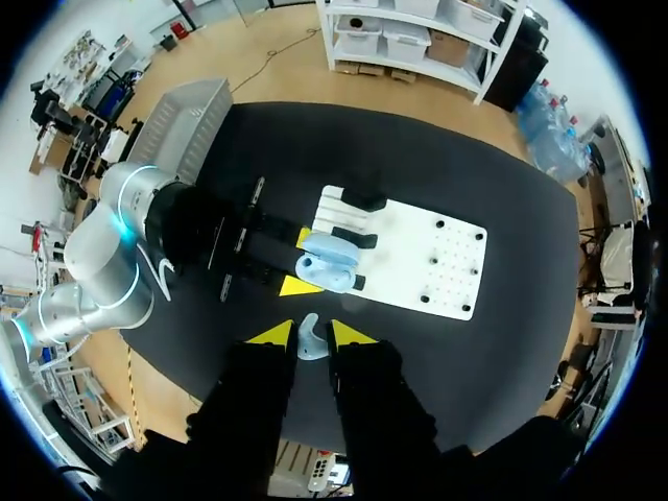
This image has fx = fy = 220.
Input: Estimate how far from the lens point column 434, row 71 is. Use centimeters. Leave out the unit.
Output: 102
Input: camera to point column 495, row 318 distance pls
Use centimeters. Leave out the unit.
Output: 29
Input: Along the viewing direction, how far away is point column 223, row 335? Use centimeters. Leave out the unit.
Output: 35
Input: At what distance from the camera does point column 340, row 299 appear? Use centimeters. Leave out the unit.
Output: 33
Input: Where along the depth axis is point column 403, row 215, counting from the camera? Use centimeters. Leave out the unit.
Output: 33
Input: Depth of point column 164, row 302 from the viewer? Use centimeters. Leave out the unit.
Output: 38
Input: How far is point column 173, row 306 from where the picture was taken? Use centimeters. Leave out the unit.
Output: 37
